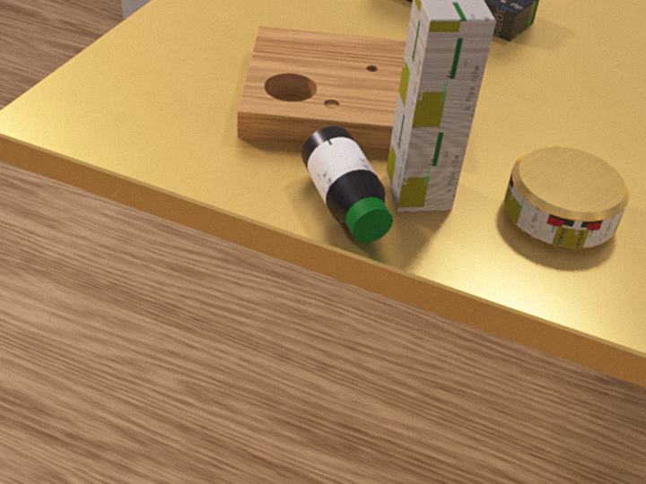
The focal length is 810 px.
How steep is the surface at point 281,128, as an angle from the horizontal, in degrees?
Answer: 90
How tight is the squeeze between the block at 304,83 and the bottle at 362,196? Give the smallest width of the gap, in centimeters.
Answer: 2.5
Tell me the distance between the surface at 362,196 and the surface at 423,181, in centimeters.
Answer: 5.5
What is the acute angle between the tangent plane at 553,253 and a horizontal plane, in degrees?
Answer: 0
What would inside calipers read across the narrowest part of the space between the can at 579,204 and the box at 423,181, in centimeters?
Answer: 4.0
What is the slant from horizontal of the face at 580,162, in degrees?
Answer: 0
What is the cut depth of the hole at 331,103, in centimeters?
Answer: 0.3
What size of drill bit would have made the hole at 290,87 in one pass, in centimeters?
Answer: 4.4
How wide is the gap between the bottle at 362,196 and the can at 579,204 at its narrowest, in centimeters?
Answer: 9.4
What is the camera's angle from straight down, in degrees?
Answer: 48
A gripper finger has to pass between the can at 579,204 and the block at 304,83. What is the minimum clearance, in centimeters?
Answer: 6.6
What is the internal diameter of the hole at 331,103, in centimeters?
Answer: 1.3
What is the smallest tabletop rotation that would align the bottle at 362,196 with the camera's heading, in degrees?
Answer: 23
